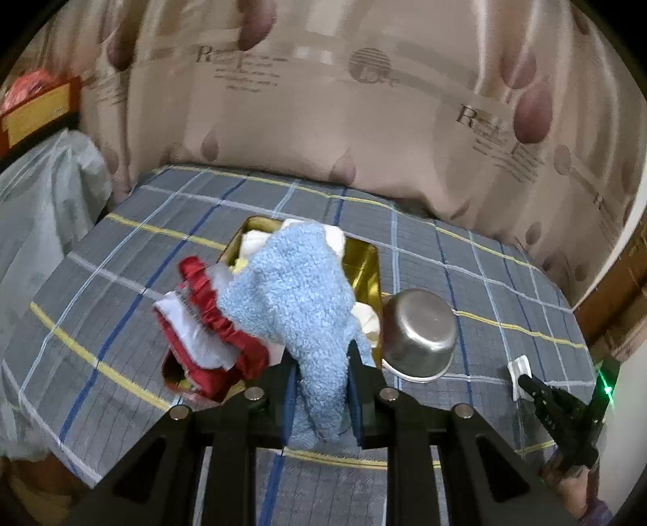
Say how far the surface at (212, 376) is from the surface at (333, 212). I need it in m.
0.349 metres
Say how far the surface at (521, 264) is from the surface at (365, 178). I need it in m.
0.454 metres
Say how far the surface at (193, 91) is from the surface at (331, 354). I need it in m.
0.584 metres
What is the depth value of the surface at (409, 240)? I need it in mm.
429 millimetres
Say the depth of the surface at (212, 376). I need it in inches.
6.8 inches
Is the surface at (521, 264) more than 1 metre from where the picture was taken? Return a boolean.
False
